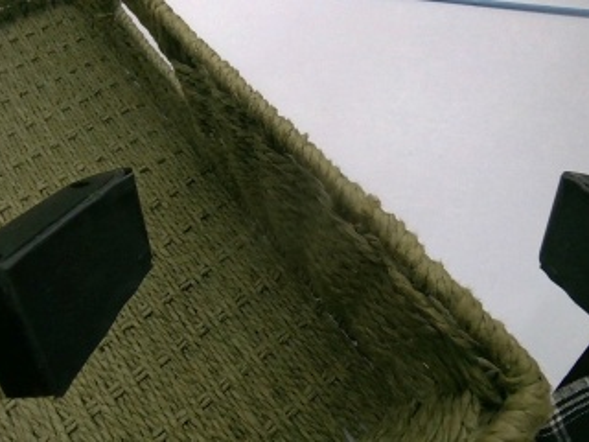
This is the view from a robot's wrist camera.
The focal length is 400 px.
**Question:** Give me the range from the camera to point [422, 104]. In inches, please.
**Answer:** 10.8 inches

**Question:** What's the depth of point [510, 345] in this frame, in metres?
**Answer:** 0.079 metres

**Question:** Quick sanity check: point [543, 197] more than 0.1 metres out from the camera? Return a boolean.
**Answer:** true

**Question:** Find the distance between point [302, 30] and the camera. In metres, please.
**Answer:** 0.309 metres

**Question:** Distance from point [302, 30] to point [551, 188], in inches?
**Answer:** 8.4 inches

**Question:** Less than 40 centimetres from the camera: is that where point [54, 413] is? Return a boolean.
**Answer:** true

